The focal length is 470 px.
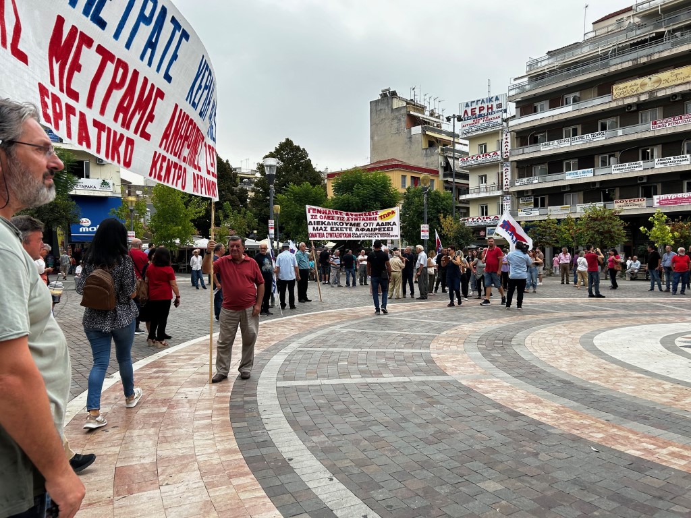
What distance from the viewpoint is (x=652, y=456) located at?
377cm

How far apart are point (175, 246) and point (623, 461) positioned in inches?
1306

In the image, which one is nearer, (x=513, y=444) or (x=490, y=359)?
(x=513, y=444)

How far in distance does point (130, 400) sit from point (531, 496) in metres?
3.88

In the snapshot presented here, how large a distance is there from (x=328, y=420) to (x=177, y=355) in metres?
3.76

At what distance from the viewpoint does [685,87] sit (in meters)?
32.0

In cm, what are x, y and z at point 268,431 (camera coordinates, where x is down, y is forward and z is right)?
(158, 426, -70)

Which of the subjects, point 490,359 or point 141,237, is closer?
point 490,359

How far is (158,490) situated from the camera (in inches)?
126

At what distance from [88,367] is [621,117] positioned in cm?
4203

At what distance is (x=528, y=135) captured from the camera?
44.1 meters

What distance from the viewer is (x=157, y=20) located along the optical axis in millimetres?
3268

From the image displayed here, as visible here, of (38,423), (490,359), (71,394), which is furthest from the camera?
(490,359)

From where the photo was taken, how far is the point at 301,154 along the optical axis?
5538 centimetres

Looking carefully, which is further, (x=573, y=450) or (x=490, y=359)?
(x=490, y=359)

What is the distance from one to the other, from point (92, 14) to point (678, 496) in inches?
189

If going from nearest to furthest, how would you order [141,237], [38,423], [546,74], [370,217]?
[38,423], [370,217], [141,237], [546,74]

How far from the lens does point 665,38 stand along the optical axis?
33906 millimetres

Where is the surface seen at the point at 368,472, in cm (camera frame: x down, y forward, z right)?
(160, 348, 17)

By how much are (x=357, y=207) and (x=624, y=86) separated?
22.7 meters

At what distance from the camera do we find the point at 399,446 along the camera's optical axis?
12.9ft

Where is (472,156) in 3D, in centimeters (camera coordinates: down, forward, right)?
(-1091, 4975, 1358)

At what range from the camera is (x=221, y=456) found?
3.74 m
